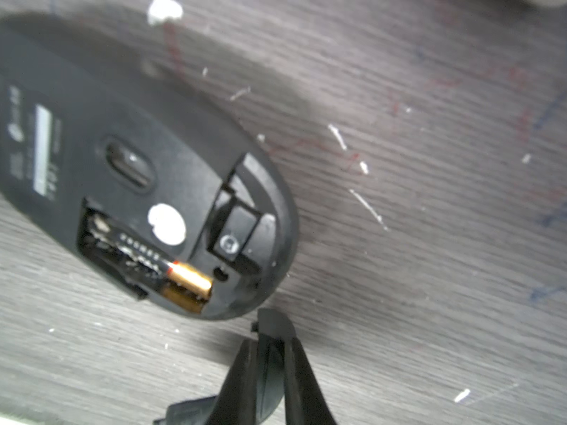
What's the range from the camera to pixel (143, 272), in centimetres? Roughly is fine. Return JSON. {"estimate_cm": 7}
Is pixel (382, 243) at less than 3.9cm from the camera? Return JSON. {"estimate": false}
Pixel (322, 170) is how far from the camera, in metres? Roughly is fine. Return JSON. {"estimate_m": 0.08}
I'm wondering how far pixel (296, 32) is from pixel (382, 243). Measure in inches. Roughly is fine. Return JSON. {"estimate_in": 3}
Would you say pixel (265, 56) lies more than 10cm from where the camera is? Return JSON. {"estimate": false}
